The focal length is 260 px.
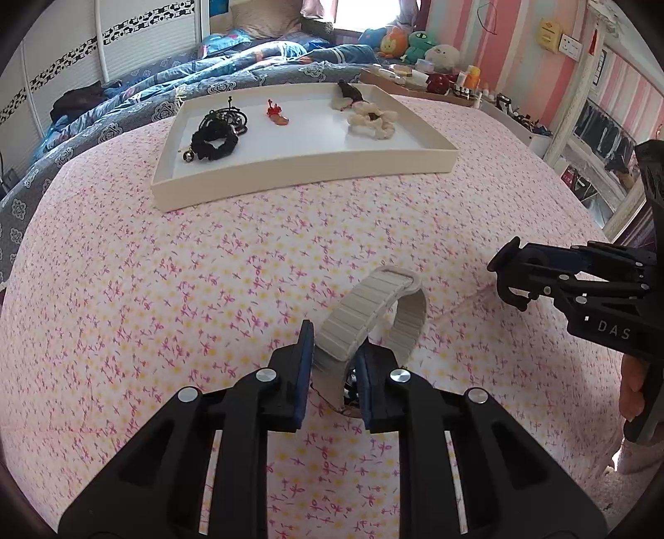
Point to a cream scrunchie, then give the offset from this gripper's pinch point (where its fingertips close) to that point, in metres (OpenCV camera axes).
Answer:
(374, 122), offset (0.057, -0.224, 0.172)

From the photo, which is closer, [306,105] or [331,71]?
[306,105]

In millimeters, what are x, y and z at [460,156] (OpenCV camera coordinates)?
(189, -158, 318)

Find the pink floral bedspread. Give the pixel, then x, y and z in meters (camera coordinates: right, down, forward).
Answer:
[166,290], at (-0.121, 0.019, 0.159)

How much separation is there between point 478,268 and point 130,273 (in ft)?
0.968

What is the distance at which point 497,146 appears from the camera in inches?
15.15

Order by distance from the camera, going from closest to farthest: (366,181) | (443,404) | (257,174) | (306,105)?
1. (443,404)
2. (257,174)
3. (366,181)
4. (306,105)

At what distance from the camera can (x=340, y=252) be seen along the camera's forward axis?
194mm

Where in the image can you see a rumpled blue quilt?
(249, 71)

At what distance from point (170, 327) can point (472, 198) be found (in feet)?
1.047

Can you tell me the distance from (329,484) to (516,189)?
0.410m

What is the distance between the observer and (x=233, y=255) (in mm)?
183

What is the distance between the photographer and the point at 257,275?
0.175 meters

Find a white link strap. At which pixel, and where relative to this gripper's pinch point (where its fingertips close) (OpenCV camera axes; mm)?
[365, 311], offset (15, -15, -24)

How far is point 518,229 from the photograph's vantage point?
0.798 feet

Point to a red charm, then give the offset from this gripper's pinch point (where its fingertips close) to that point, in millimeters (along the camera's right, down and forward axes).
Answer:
[276, 114], offset (-76, -243, 178)

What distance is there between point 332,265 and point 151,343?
143 millimetres

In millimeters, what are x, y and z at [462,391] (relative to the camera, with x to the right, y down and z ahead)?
(88, 85, 140)

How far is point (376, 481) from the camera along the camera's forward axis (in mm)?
105

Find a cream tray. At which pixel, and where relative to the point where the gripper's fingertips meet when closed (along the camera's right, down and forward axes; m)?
[303,176], offset (-0.026, -0.116, 0.097)

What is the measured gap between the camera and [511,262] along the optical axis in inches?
5.69

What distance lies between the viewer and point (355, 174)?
24.4 cm

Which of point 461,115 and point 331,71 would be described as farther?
point 331,71
